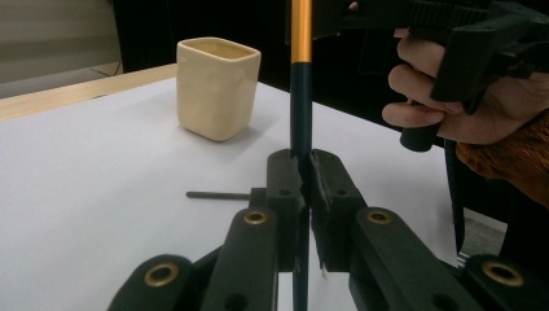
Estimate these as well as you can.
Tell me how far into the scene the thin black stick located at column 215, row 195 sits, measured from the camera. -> around 283 millimeters
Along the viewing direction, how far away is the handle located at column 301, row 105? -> around 90 millimeters
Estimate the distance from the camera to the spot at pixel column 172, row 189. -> around 281 millimeters
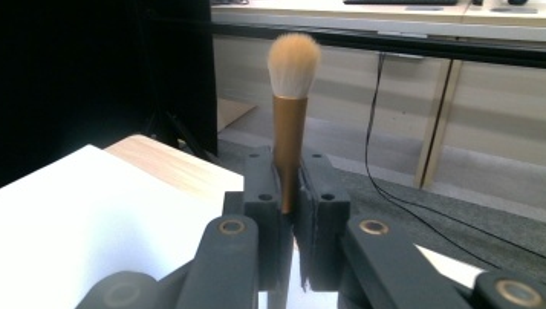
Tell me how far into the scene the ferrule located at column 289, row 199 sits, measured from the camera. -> around 99 millimeters
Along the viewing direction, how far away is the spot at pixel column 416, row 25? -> around 1131 millimeters
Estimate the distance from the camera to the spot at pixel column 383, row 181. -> around 1610 millimeters
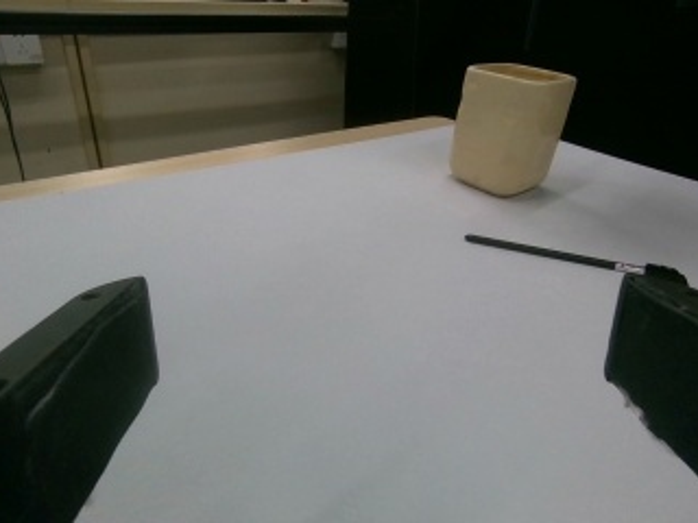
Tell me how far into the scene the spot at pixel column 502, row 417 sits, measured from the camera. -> around 232 millimeters
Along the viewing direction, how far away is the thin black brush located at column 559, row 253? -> around 375 millimeters
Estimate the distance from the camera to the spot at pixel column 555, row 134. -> around 454 millimeters
